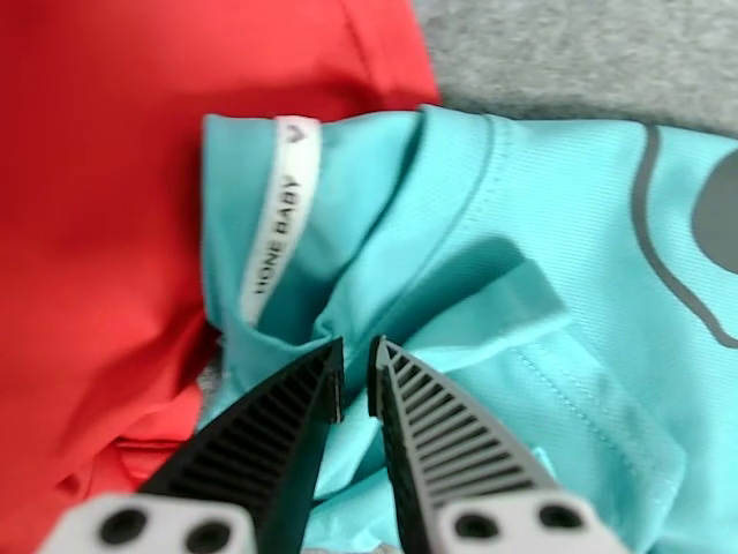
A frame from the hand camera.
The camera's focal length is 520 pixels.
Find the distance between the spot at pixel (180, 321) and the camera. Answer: around 149 mm
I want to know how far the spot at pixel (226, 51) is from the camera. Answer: around 133 mm
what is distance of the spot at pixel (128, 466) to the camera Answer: around 156 mm
